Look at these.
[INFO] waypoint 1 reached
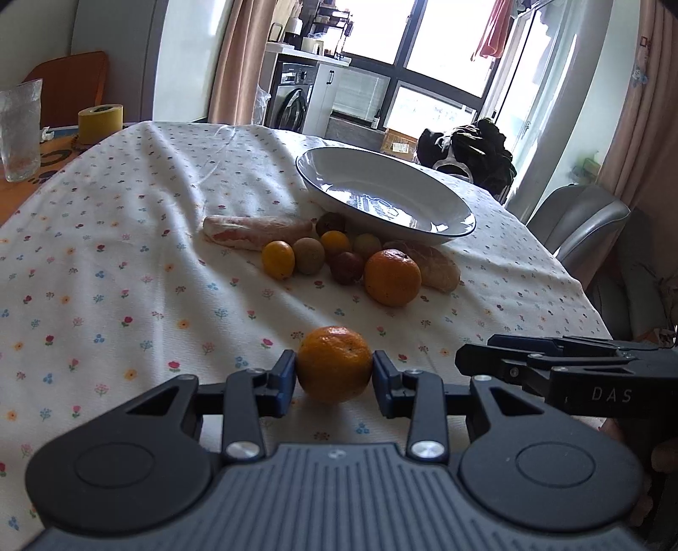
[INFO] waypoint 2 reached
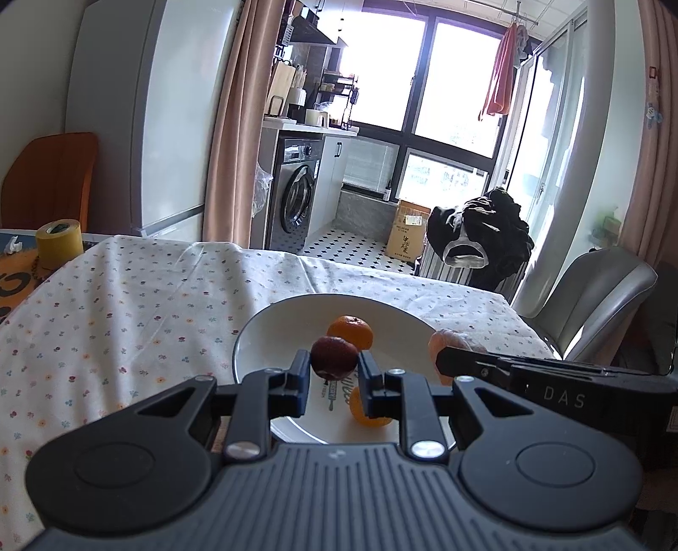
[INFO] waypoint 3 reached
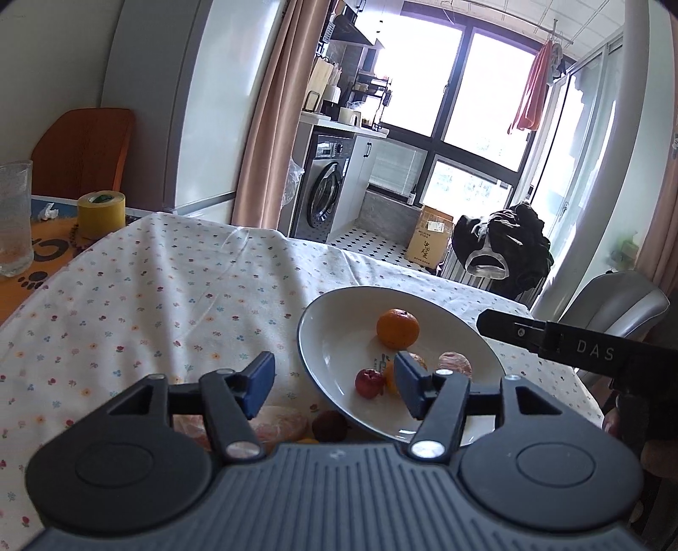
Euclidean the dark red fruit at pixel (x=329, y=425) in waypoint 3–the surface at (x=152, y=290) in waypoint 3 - 22.7 centimetres
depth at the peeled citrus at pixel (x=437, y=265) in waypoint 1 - 26.6 centimetres
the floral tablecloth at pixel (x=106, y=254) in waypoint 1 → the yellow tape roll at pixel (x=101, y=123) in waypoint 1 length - 32.3 centimetres
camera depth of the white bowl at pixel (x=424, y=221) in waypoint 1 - 35.9 centimetres
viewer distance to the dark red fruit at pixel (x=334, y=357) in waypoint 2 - 14.4 centimetres
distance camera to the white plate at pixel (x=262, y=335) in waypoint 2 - 27.3 centimetres
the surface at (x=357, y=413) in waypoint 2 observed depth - 22.9 centimetres
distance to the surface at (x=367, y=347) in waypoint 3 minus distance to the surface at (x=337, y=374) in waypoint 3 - 4.5 centimetres
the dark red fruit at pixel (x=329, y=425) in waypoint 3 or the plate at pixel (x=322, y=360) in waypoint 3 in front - the dark red fruit
